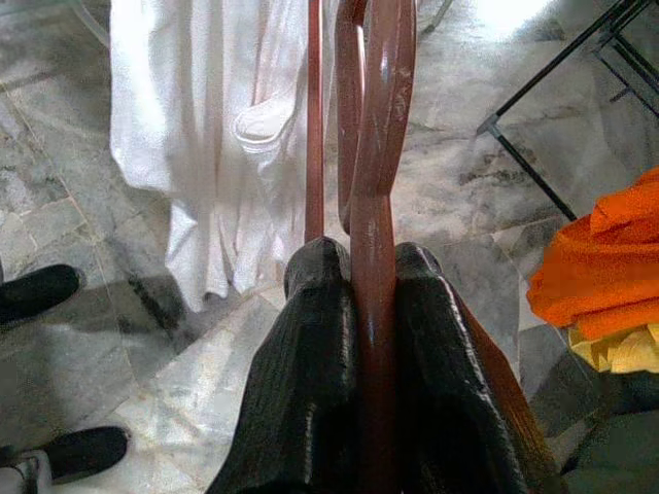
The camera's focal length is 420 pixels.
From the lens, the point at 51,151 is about 30.1 in away.
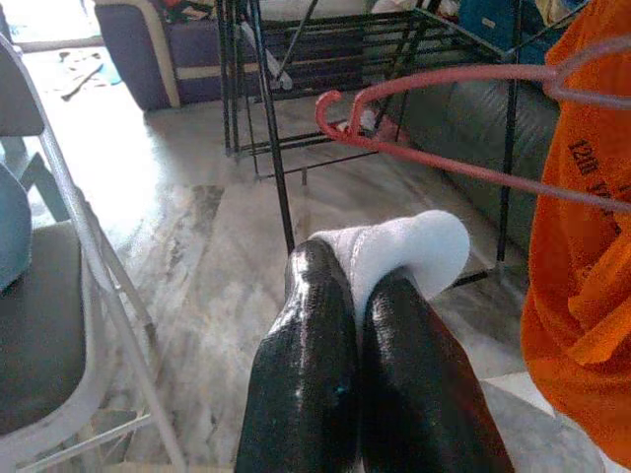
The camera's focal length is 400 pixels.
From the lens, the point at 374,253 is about 3.1 in away.
